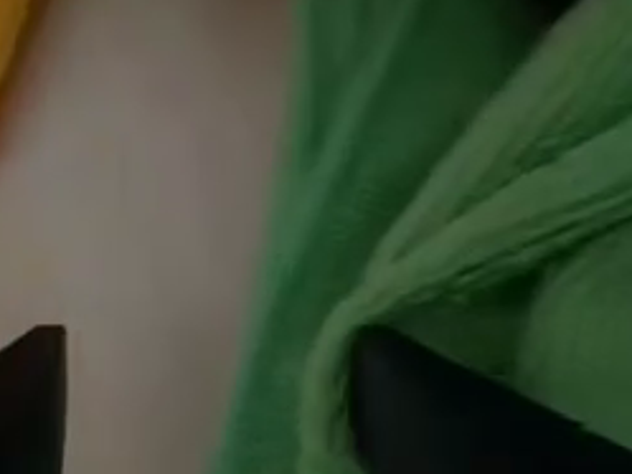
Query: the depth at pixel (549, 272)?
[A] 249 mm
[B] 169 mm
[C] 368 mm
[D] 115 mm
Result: [D]
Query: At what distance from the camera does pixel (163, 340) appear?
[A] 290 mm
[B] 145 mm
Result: [B]
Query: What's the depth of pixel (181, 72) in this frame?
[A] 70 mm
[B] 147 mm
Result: [B]
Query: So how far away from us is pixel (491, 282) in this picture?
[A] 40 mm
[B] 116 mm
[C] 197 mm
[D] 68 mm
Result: [B]
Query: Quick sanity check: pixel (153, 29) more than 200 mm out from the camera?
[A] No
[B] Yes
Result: [A]
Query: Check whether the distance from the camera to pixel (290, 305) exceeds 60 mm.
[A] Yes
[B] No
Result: [A]
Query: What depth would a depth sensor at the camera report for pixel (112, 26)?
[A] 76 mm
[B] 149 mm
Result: [B]
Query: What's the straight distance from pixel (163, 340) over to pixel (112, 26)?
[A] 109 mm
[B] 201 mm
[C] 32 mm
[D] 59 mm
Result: [D]
